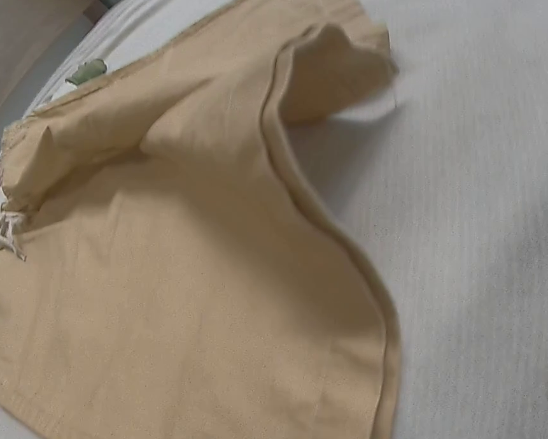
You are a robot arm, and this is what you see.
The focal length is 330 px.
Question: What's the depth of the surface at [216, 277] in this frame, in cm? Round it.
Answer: about 15 cm

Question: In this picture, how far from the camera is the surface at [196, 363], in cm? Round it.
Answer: about 13 cm

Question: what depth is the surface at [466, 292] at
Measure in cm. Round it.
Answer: about 9 cm

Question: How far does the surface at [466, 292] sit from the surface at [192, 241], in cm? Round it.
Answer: about 13 cm

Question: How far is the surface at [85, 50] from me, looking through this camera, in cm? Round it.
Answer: about 89 cm

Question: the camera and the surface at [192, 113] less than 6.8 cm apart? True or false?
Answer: false

